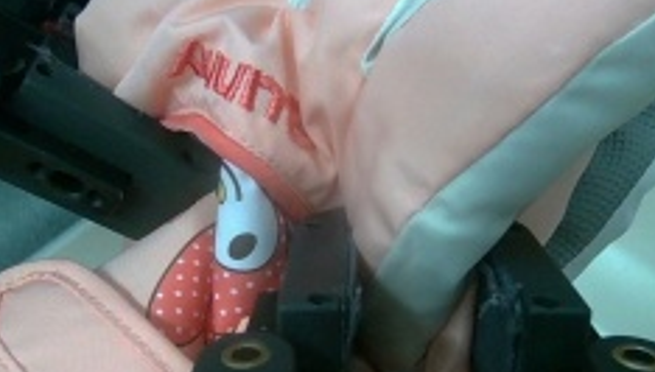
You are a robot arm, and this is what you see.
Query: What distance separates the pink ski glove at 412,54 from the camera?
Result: 83 mm.
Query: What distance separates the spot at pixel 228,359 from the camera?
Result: 71 mm.
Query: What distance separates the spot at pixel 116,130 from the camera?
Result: 105 mm.
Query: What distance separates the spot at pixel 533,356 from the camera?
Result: 73 mm.
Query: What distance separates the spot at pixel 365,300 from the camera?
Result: 92 mm.
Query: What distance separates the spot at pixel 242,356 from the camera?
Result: 72 mm.
